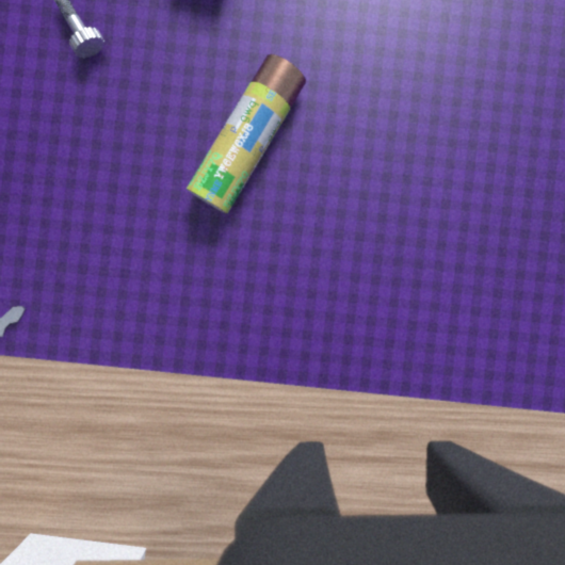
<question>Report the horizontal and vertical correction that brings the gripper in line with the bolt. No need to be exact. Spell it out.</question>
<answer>Left one hundred twelve millimetres / up one hundred forty-eight millimetres.</answer>
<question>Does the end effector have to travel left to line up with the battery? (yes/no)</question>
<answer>Yes.</answer>
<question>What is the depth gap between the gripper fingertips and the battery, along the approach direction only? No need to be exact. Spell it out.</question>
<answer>Ninety-six millimetres.</answer>
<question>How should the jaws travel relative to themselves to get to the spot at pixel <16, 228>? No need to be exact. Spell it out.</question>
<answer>Left one hundred forty-nine millimetres / up sixty-four millimetres / forward one hundred thirteen millimetres.</answer>
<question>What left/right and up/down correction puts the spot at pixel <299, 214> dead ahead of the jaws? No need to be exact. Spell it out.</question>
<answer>Left seventeen millimetres / up seventy-one millimetres.</answer>
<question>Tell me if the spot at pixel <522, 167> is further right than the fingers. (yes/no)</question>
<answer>Yes.</answer>
